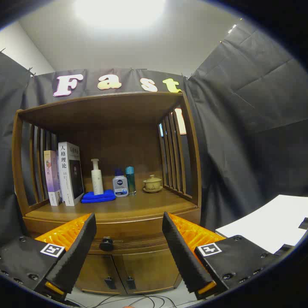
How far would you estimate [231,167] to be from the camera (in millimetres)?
985

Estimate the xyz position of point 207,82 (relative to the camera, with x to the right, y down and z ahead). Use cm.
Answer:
(63.3, -90.8, 129.2)

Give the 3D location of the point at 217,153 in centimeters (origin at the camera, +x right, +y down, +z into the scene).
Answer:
(53.5, -0.7, 109.2)

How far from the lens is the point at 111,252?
0.285 m

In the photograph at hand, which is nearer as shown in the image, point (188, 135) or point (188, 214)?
point (188, 214)

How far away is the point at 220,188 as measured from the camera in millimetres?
1023

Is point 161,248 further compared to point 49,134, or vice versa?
point 49,134

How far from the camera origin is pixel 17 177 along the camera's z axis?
259 millimetres

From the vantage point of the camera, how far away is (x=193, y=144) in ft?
1.258

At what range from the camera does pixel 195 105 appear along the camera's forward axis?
59.17 inches

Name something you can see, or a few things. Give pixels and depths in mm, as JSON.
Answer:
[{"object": "square black-and-white coded marker", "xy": [52, 250], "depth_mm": 45}, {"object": "tall white book", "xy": [69, 173], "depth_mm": 436}, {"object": "slim lilac book", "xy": [51, 176], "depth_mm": 401}, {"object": "small grey bottle", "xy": [120, 185], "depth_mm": 557}]

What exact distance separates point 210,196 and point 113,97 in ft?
3.672

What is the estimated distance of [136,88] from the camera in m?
1.529

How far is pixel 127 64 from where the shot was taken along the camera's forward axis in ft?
5.771

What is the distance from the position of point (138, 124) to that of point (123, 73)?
1.390 m

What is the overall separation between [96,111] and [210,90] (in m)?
1.297

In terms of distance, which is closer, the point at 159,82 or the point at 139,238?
the point at 139,238

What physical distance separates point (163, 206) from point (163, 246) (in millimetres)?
149
